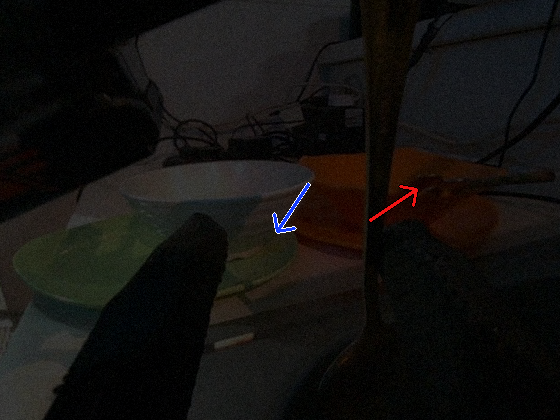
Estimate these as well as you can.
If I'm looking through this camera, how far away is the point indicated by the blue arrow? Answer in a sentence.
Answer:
The z-distance from the camera to the point indicated by the blue arrow is 29.4 centimeters.
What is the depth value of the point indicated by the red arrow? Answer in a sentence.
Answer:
Looking through the camera, the point indicated by the red arrow is about 28.0 centimeters away.
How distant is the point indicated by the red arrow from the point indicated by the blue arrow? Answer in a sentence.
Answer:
distance from the point indicated by the blue arrow to the point indicated by the red arrow is roughly 11.5 centimeters
